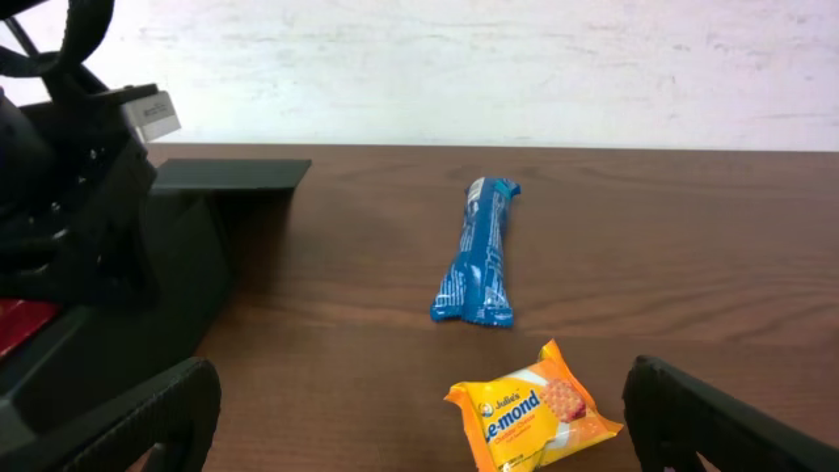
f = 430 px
What is the distance that the fingertips are from the yellow snack pack @ column 534, row 420? Use centimeters. Answer: 16.5
